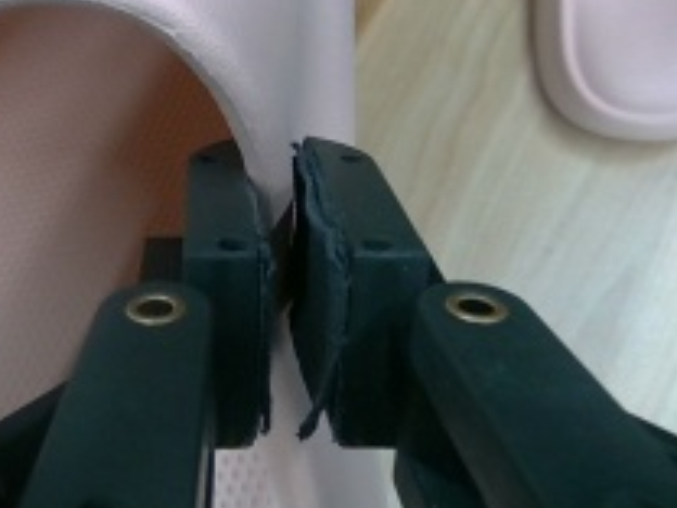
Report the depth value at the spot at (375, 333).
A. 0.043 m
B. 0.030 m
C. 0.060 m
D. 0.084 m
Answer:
D. 0.084 m
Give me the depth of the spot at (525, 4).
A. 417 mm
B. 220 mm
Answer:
A. 417 mm
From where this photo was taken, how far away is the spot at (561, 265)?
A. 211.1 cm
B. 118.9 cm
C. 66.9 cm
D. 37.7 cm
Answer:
D. 37.7 cm
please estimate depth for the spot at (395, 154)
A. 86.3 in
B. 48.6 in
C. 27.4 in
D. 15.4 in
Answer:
D. 15.4 in
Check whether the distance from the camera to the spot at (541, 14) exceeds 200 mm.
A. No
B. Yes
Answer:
B. Yes
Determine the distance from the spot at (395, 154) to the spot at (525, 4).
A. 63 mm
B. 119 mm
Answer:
B. 119 mm
